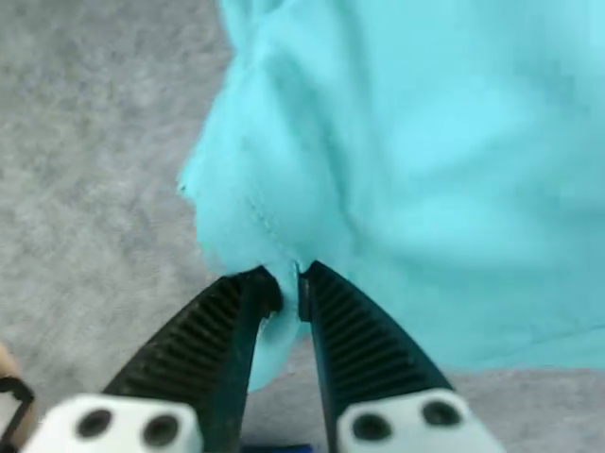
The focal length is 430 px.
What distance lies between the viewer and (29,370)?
0.719ft

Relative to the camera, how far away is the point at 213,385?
0.085 m

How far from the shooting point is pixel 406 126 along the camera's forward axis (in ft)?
0.474

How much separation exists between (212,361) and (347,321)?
0.033 metres

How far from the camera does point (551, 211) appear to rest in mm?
154

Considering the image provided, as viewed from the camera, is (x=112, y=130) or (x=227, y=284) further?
(x=112, y=130)

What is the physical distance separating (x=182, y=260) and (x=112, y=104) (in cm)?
6.7

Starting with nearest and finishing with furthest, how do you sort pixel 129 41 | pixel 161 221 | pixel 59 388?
pixel 129 41 → pixel 161 221 → pixel 59 388

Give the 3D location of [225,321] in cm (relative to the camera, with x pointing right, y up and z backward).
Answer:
(-1.7, -2.5, -10.4)

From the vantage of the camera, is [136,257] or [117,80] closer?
[117,80]

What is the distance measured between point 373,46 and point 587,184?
0.088m

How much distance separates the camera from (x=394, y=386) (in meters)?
0.083

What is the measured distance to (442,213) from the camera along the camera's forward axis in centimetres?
15.7

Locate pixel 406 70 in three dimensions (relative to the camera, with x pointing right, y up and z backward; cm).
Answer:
(3.5, 4.8, -13.6)

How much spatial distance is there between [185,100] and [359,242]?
0.082 m

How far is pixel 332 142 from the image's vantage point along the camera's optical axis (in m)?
0.146

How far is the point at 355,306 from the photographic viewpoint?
4.26 inches
